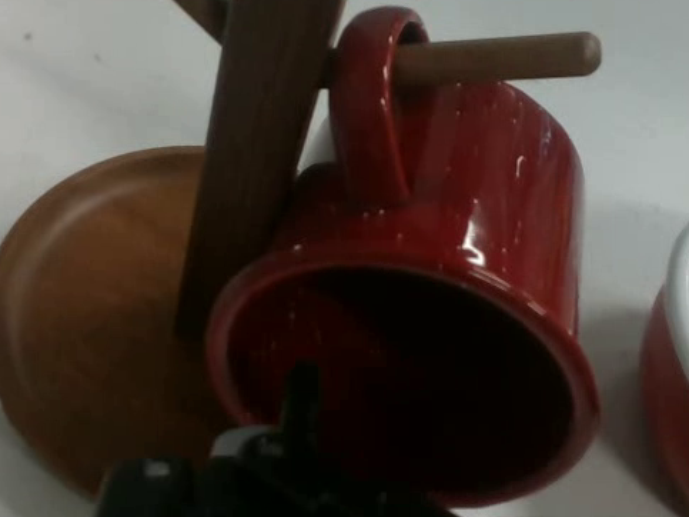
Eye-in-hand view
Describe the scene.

A shiny mug hangs by its handle from a peg on a wooden stand with a round base, all on a pale surface. Part of another rounded object with a light rim shows at the right edge, and dark gripper parts are visible at the bottom.

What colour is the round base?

Warm brown

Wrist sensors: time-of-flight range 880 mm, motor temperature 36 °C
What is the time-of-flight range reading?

The time-of-flight range reading is 880 mm.

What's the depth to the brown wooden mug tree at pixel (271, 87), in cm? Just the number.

19.8

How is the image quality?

The image is dim and slightly soft, with dark shadows near the bottom.

